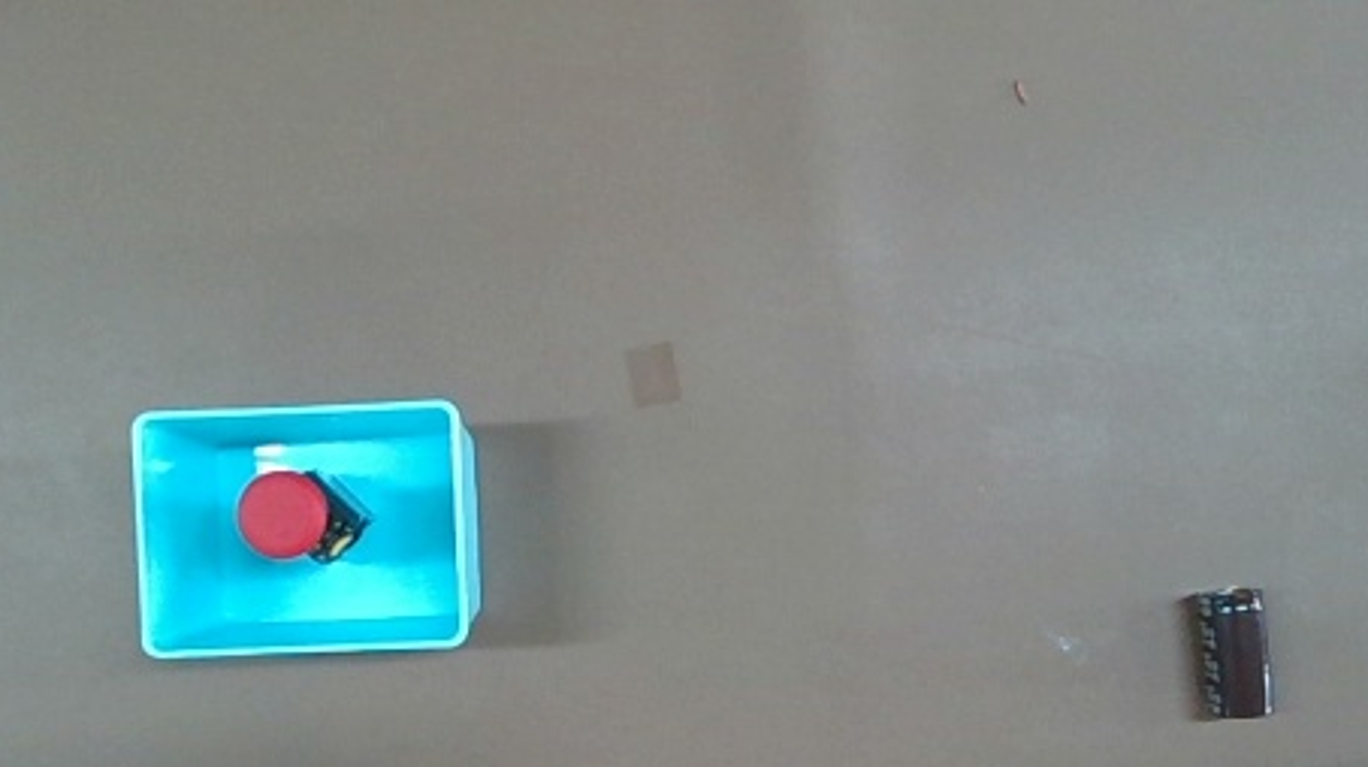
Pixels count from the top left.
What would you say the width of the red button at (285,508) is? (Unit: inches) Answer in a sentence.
The red button at (285,508) measures 1.5 inches across.
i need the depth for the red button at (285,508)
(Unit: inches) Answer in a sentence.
Along the camera's viewing axis, the red button at (285,508) is 19.6 inches out.
